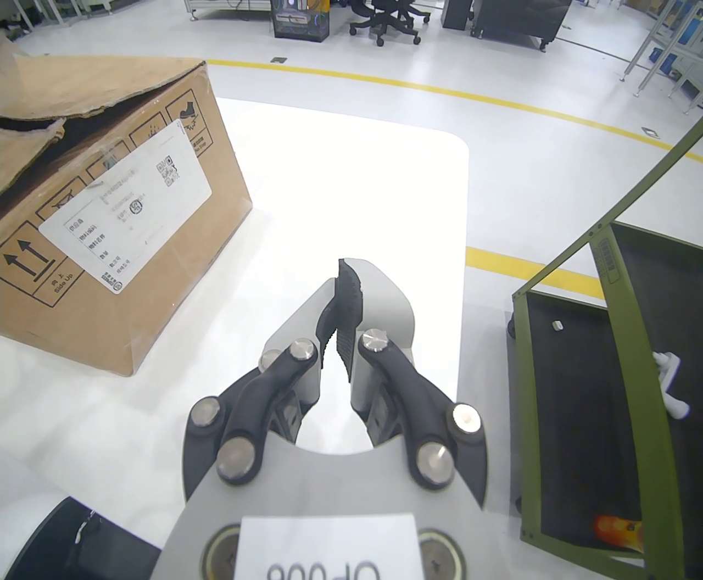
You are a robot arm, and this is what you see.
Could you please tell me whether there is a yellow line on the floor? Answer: Yes, there is a yellow line on the floor.
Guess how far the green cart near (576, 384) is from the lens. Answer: That's 698 millimetres.
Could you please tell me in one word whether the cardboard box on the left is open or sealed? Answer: Open
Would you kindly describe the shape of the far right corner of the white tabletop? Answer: The far right corner of the white tabletop is rounded.
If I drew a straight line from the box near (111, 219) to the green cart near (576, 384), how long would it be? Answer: I'd say 1035 millimetres.
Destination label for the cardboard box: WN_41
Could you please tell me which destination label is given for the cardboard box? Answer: The destination label for the cardboard box is WN_41.
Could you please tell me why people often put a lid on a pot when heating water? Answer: A lid keeps heat and steam in, so the water boils faster.
